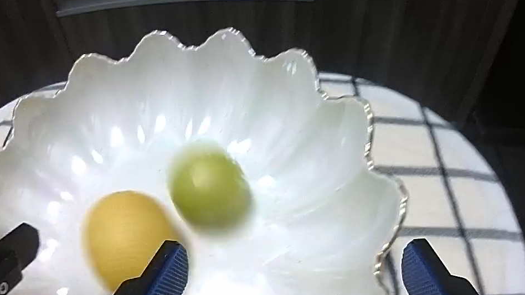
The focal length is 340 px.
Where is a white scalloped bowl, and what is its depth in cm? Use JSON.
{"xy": [112, 92], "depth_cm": 25.0}
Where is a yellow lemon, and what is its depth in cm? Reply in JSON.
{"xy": [123, 236], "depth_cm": 15.4}
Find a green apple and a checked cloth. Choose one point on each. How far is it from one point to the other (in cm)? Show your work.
Green apple: pixel (209, 189), depth: about 19.0 cm
Checked cloth: pixel (450, 192), depth: about 24.7 cm
Gap in the image plane: about 17.1 cm
Depth gap = 24.7 - 19.0 = 5.7 cm
Total distance = sqrt(gap in the image plane^2 + depth gap^2) = sqrt(17.1^2 + 5.7^2) = 18.0 cm
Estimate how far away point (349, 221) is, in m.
0.19
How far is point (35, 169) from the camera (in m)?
0.21
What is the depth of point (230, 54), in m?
0.25
